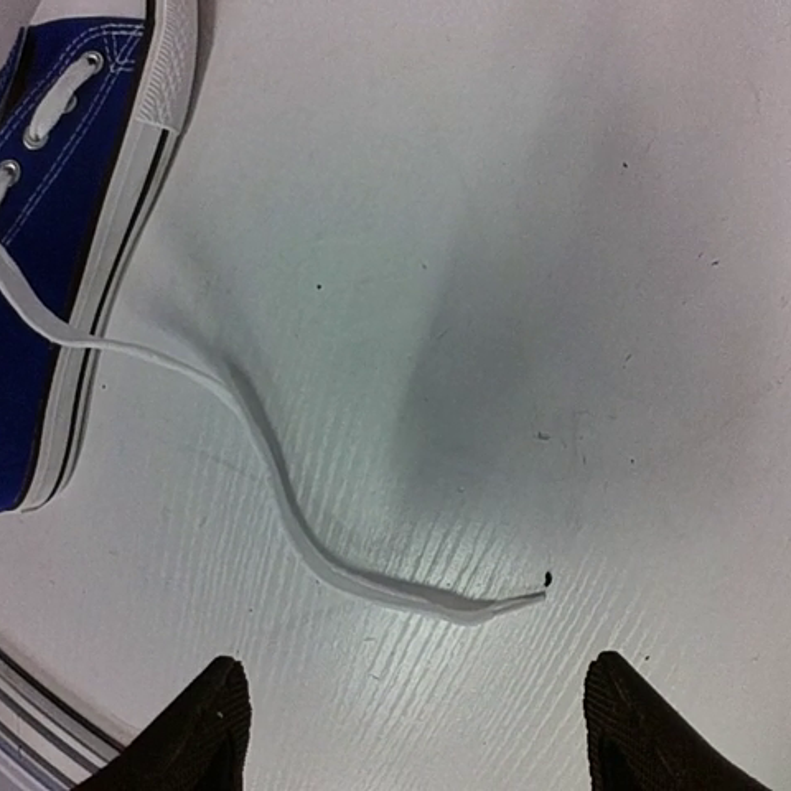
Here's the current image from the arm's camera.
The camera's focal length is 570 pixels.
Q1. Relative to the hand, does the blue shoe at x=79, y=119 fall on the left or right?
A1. left

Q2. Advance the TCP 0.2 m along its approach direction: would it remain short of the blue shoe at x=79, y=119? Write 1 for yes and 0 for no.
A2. 0

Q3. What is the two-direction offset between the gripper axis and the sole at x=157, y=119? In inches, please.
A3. left by 3.8 and up by 3.9

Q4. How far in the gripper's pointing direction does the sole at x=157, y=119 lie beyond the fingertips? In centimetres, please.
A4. 14.0

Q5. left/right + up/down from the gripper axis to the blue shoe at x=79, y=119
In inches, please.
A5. left by 4.7 and up by 4.1

